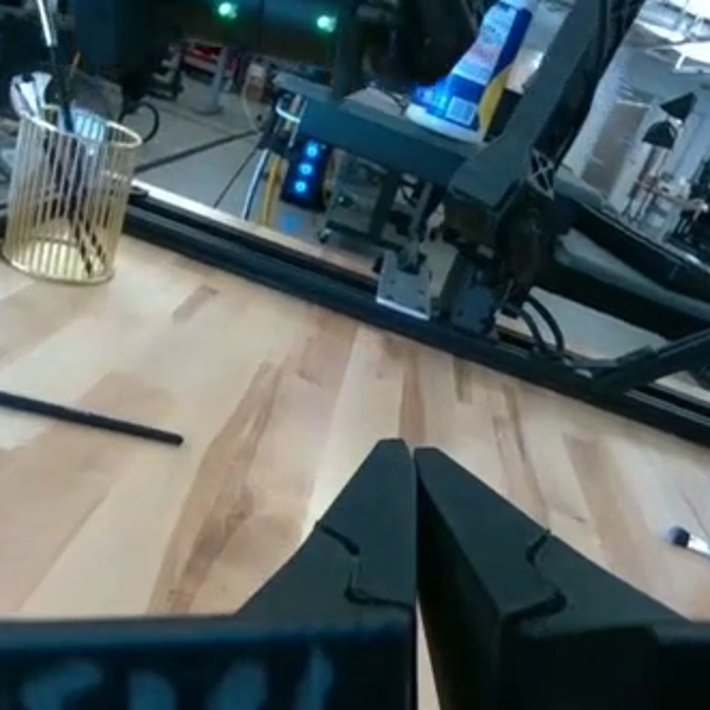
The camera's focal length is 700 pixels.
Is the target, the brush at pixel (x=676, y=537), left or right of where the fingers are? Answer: Right
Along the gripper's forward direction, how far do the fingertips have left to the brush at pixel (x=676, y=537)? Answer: 28.7 cm
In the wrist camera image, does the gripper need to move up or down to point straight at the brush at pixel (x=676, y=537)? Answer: Down
